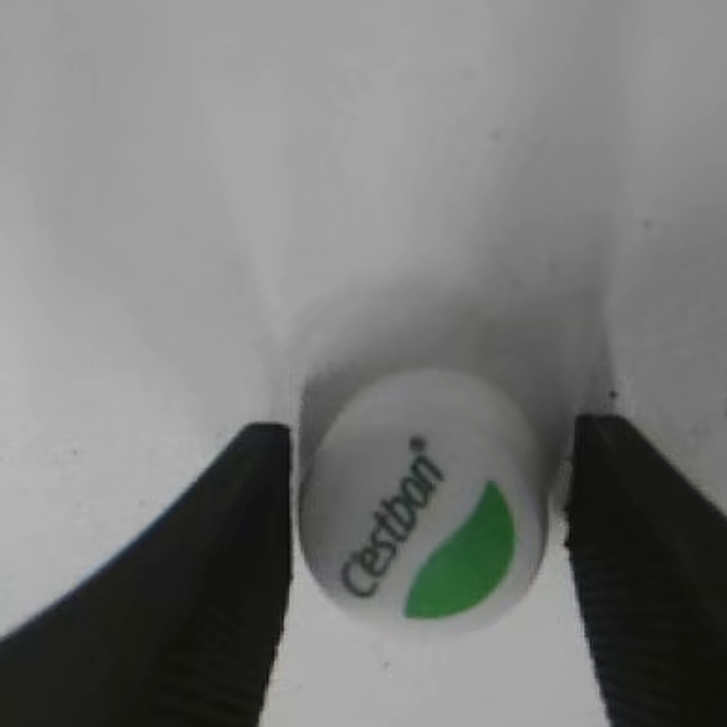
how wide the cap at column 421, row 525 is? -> Approximately 2.9 cm.
